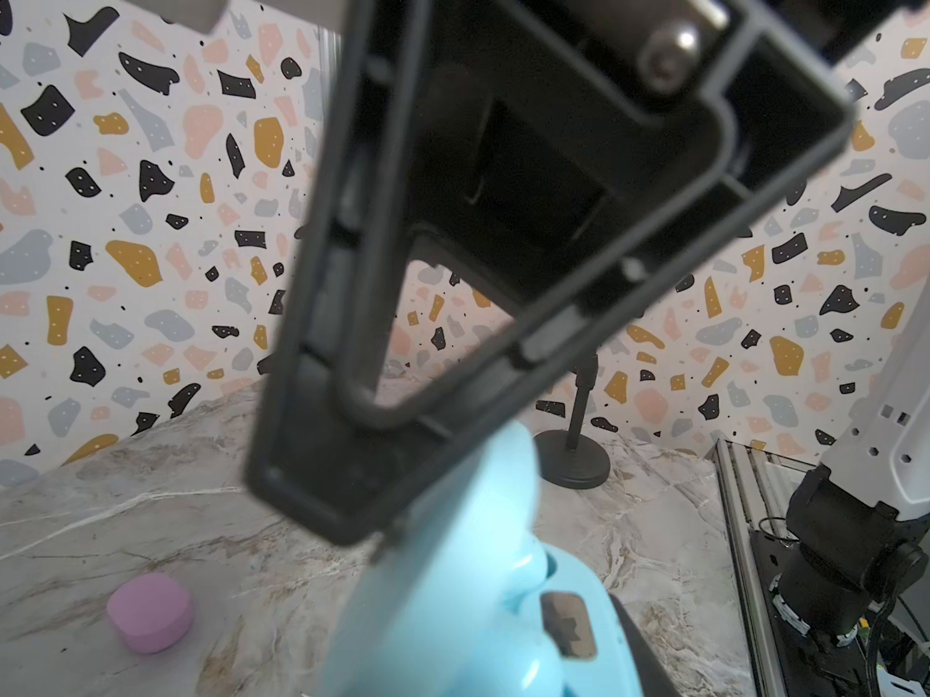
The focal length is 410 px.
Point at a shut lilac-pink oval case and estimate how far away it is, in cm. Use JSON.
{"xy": [148, 613], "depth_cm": 29.9}
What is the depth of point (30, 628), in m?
0.303
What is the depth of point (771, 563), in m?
0.443
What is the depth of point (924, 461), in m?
0.299
